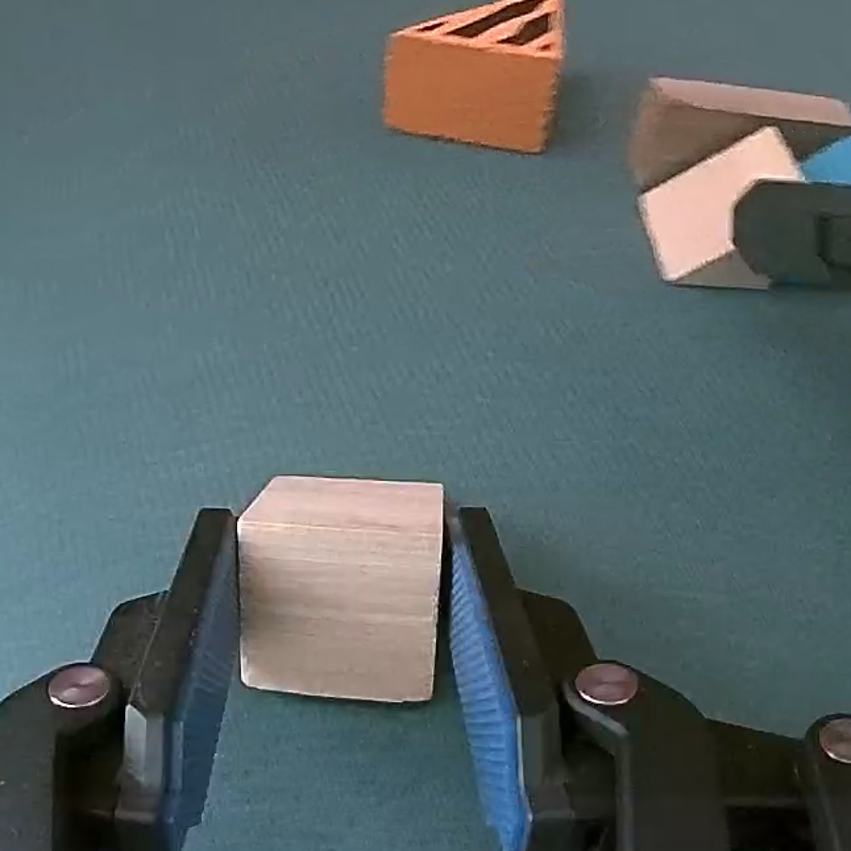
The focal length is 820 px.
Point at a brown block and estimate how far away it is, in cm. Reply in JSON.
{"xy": [474, 74], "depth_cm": 19.1}
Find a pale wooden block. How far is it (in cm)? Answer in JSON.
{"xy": [335, 556], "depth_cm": 11.1}
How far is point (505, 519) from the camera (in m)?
0.14
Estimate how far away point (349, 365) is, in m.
0.16
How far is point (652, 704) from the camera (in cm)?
7.3
